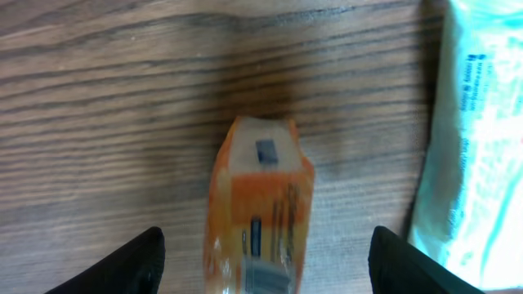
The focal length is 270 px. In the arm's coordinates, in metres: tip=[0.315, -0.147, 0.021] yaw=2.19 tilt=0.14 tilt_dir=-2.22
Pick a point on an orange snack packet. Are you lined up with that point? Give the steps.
Orange snack packet: at (262, 182)
Where the gripper would land: (263, 199)
Error right in the image ≈ 0.001 m
Error up in the image ≈ 0.035 m
Image right, in the arm's axes = (cos(yaw), sin(yaw)) = (cos(2.19), sin(2.19)) = (-0.580, 0.814)
Image up, in the arm's axes = (-sin(yaw), cos(yaw)) = (-0.814, -0.580)
Move = error right × image right + error up × image up = 0.001 × (-0.580, 0.814) + 0.035 × (-0.814, -0.580) = (-0.029, -0.019) m
New position = tip + move = (0.315, -0.147) + (-0.029, -0.019) = (0.286, -0.166) m
Length of the move = √((-0.029)² + (-0.019)²) = 0.035 m
Lined up (within 0.02 m)? 0.035 ≥ 0.02, so no
